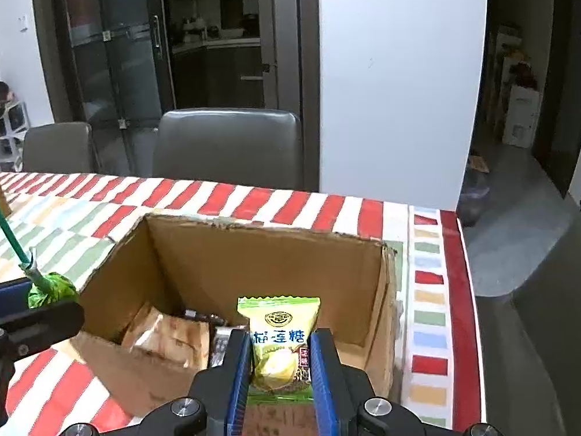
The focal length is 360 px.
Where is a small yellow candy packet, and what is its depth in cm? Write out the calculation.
Location: (279, 321)
Edges: (278, 296), (279, 400)
Size in the image = sqrt((279 - 278)^2 + (400 - 296)^2) = 104 px
Real size: about 3.7 cm
Distance = focal length * real size / size in the image = 360 * 3.7 / 104 = 12.8 cm
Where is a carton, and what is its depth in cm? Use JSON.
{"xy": [173, 263], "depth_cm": 36.3}
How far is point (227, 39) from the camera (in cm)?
318.0
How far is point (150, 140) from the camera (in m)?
1.81
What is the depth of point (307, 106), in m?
1.32
